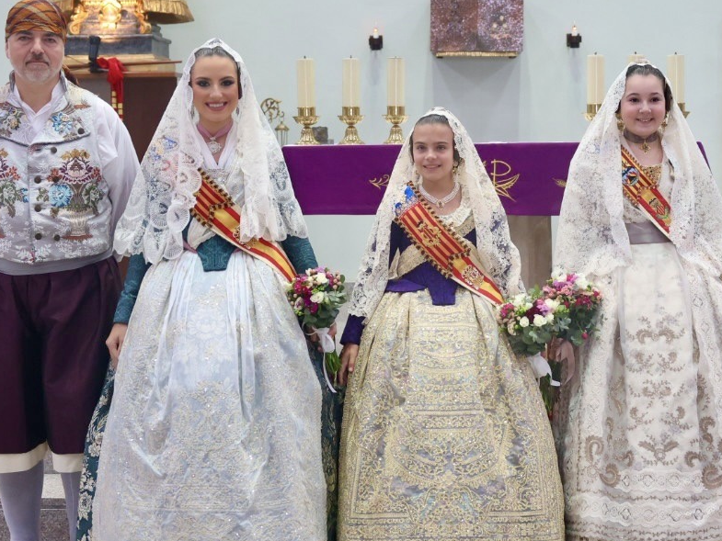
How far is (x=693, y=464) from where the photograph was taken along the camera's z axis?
3.42 meters

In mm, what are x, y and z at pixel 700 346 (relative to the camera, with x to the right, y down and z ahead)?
(1074, 241, 3485)

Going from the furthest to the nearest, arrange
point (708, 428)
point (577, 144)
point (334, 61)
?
point (334, 61)
point (577, 144)
point (708, 428)

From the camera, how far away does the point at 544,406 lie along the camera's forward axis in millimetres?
3638

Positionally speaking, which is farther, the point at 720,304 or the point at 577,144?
the point at 577,144

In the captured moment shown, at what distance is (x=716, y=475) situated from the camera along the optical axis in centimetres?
344

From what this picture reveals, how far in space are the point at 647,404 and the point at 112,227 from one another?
5.99 feet

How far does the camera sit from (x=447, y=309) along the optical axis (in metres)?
3.53

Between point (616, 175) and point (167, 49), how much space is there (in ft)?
12.1

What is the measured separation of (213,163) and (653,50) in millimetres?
4875

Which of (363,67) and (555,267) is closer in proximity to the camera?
(555,267)

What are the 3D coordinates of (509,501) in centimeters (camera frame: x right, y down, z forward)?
(45, 69, 335)

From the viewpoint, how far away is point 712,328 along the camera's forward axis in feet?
11.5

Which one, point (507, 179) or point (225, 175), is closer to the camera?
point (225, 175)

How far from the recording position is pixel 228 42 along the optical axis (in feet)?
25.5

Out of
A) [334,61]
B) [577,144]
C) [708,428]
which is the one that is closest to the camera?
[708,428]

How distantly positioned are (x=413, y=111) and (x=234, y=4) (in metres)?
1.43

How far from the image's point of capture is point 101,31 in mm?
6151

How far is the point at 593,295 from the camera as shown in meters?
3.45

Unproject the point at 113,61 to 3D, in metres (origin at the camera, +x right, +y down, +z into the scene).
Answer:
(-1.22, -1.03, 5.55)

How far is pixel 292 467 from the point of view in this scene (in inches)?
130

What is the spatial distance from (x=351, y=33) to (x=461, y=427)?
4.79 m

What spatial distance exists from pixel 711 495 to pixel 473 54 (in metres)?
4.57
